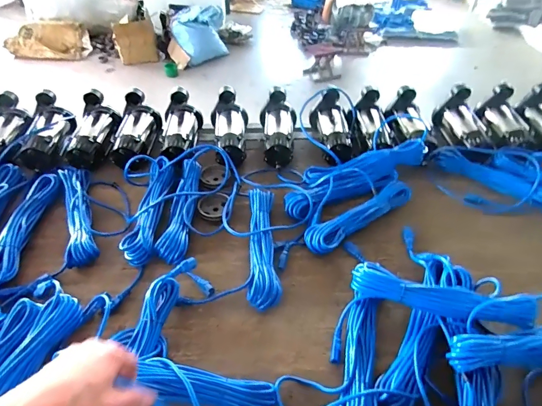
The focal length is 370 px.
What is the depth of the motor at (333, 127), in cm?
115.1
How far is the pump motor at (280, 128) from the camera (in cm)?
117.3
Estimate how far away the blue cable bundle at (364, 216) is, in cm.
95.5
